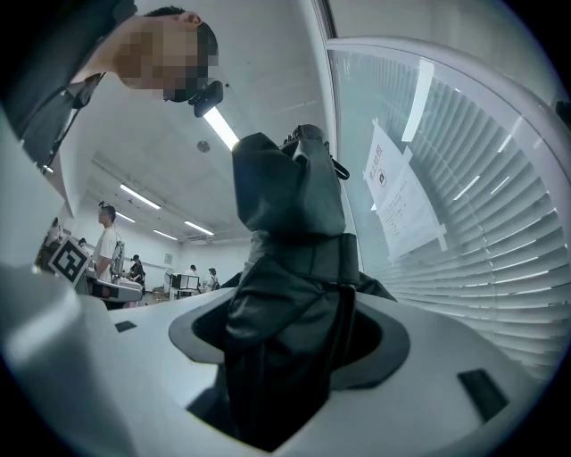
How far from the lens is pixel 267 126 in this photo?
2.026 m

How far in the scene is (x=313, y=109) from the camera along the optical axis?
5.586 ft

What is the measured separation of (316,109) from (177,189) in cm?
422.5

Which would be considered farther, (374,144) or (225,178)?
(225,178)

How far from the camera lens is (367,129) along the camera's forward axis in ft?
1.576

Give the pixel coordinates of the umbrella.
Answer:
(286,213)

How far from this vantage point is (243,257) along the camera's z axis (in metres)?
5.138

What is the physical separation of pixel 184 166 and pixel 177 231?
168.77 inches

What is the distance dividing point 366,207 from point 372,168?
0.939 feet

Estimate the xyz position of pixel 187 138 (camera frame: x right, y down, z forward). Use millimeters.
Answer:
(-1986, -1772, 2066)

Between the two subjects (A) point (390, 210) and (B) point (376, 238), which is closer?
(A) point (390, 210)

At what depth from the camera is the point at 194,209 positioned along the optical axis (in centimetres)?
438.9

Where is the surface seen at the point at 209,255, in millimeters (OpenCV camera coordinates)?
(-3458, 1293, 5482)

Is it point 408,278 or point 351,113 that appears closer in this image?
point 408,278

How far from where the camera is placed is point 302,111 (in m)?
1.755

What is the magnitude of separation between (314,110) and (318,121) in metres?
0.222

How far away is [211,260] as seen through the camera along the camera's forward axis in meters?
5.371

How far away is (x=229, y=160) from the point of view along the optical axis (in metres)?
2.707
